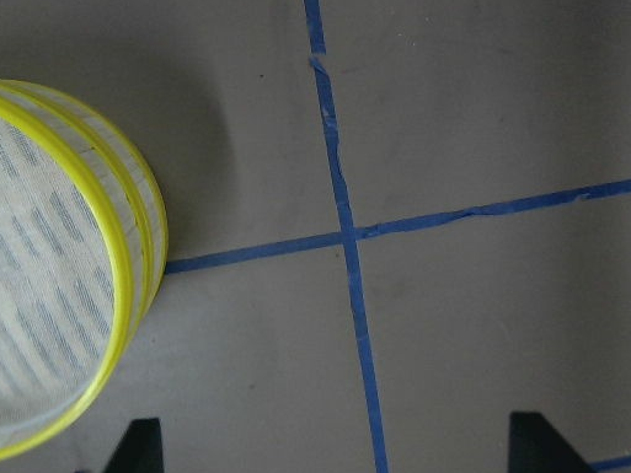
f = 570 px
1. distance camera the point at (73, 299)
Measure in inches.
Approx. 13.3 in.
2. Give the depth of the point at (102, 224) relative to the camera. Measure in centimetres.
Approx. 29.2 cm.
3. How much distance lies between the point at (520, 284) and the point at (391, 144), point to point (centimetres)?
Approx. 15.1 cm.
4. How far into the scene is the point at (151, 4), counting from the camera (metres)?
Approx. 0.381 m.
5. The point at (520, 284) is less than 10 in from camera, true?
No.
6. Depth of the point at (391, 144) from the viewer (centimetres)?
Approx. 41.8 cm.
